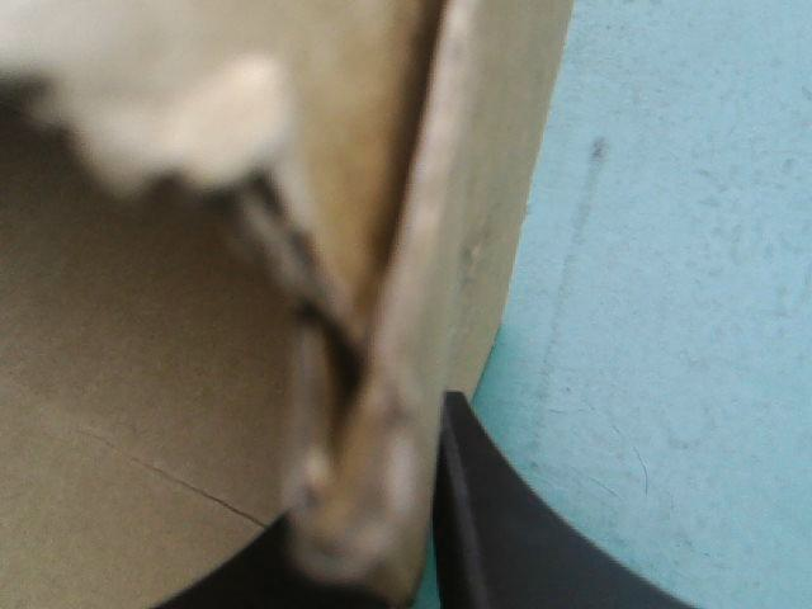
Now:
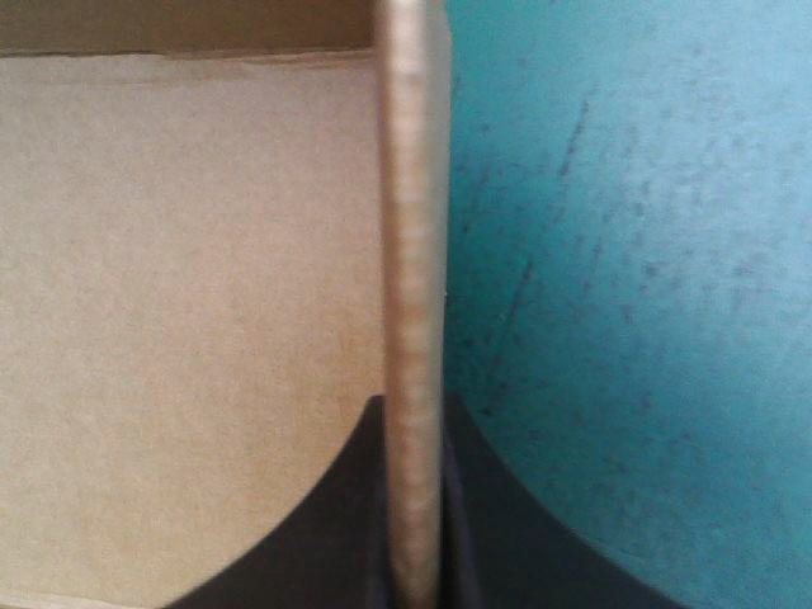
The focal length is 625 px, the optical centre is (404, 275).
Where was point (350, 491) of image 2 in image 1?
on the gripper
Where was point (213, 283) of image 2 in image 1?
out of view
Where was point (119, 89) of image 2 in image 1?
out of view
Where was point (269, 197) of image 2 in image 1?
out of view
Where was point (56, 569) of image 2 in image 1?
out of view
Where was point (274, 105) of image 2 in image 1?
out of view
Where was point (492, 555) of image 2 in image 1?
on the gripper
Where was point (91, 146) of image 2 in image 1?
out of view
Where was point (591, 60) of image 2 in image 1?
out of view
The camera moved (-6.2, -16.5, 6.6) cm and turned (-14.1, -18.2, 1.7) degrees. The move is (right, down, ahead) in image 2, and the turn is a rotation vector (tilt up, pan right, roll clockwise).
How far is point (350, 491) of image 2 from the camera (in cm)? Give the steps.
Match in image 1: it moves with the camera, so can't triangulate
Depth by eye ≈ 8.4 cm
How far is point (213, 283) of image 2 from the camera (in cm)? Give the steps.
Match in image 1: out of view, so can't triangulate
Depth by eye ≈ 17.9 cm
